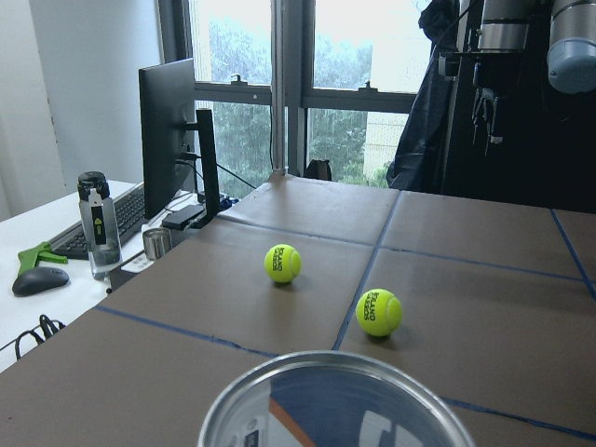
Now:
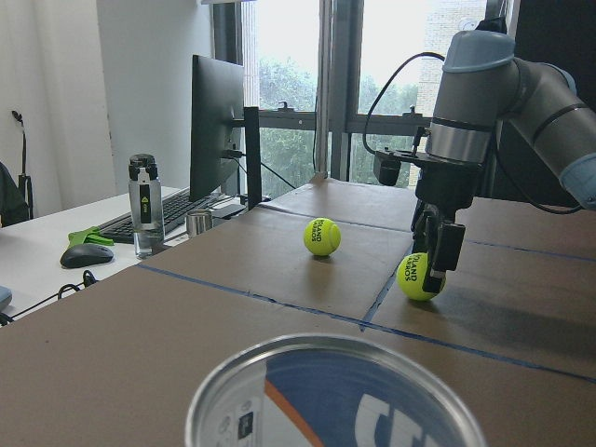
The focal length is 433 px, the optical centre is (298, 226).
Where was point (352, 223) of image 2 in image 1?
[312, 237]
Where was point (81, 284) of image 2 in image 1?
[38, 327]
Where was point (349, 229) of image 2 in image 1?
[309, 244]
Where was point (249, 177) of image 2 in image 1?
[205, 181]
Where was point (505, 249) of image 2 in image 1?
[456, 262]
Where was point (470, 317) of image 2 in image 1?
[425, 352]
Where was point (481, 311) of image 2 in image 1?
[435, 345]
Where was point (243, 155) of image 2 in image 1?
[198, 157]
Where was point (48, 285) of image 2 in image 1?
[2, 319]
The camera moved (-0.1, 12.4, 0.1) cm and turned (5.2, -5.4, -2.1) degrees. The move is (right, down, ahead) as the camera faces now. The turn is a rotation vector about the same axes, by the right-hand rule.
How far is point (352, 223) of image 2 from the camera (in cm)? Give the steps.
Match in image 1: (312, 237)
Lens distortion: small
Without the rotation = (312, 237) rotated by (-5.2, 5.4, 2.1) degrees = (352, 278)
Disparity in y = 278 − 223 = 55 px
Pixels from centre = 278 − 226 = 52 px
Depth = (focal length × move down − pixels from centre × move ahead) / disparity = (433 × 12.4 − 52 × 0.1) / 55 = (5369.2 − 5.2) / 55 = 5364 / 55 = 97.5 cm
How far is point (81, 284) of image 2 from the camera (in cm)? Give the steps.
Match in image 1: (38, 327)
Lens distortion: small
Without the rotation = (38, 327) rotated by (-5.2, 5.4, 2.1) degrees = (81, 354)
Disparity in y = 354 − 284 = 70 px
Pixels from centre = 354 − 226 = 128 px
Depth = (focal length × move down − pixels from centre × move ahead) / disparity = (433 × 12.4 − 128 × 0.1) / 70 = (5369.2 − 12.8) / 70 = 5356.4 / 70 = 76.5 cm
